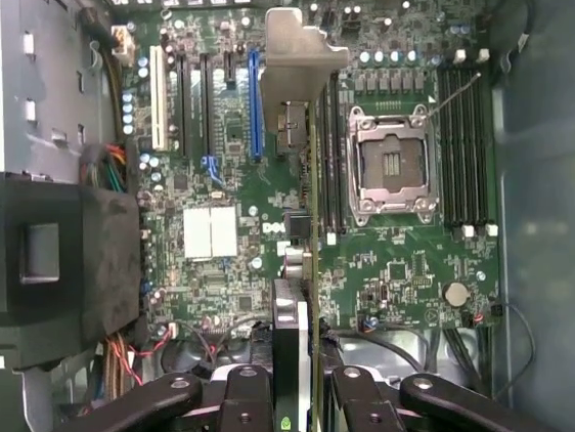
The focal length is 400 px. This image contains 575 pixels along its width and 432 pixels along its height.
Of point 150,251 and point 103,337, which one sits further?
point 150,251

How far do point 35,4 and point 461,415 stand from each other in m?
0.29

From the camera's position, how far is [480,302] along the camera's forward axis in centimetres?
35.3

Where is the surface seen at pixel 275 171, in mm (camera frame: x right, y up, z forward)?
(-10, 38, 348)

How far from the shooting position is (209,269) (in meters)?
0.34

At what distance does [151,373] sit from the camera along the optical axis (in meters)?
0.33

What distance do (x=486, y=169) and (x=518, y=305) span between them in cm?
11.7

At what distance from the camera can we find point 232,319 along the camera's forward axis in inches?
13.59

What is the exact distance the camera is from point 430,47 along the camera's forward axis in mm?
356

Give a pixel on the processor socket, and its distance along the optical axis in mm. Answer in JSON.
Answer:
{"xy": [389, 164], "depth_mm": 350}

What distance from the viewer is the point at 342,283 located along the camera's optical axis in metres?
0.35

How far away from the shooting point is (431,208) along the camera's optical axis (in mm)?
349

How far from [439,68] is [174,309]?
31.1 centimetres

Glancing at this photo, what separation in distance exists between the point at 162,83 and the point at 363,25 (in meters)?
0.18

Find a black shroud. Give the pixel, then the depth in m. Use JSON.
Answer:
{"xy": [38, 254], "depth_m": 0.211}

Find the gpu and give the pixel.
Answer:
(302, 276)

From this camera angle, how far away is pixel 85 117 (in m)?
0.29

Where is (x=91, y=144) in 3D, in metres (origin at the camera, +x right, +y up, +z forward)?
(-0.142, 0.052, 0.286)

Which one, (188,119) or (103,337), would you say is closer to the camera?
(103,337)
